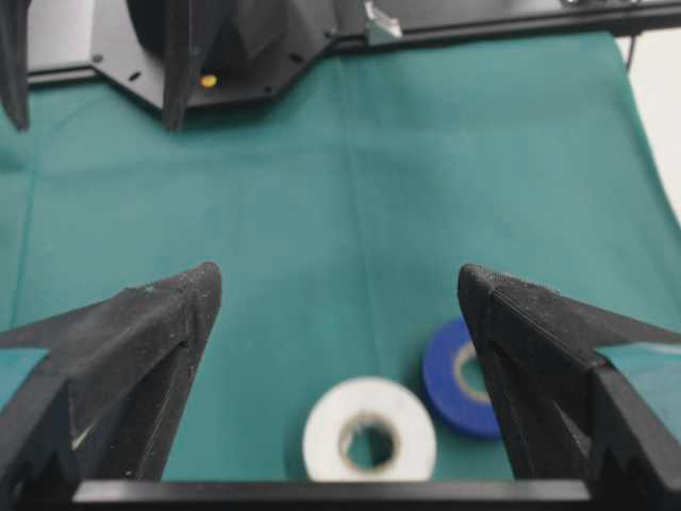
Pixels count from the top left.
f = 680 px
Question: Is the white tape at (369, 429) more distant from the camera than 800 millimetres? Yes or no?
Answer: No

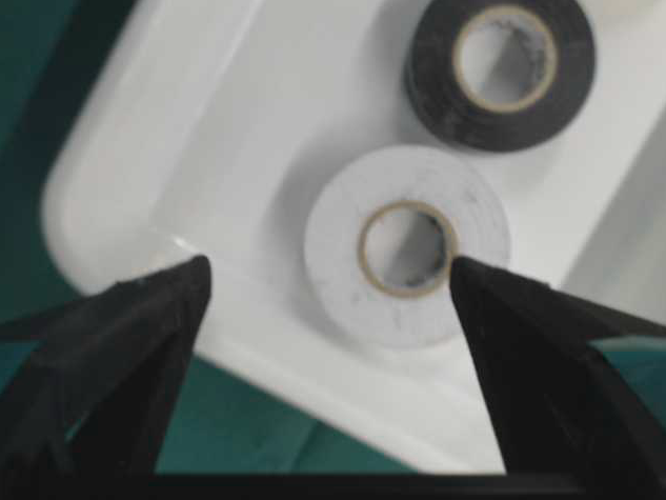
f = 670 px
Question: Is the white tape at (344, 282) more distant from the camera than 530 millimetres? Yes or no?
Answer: No

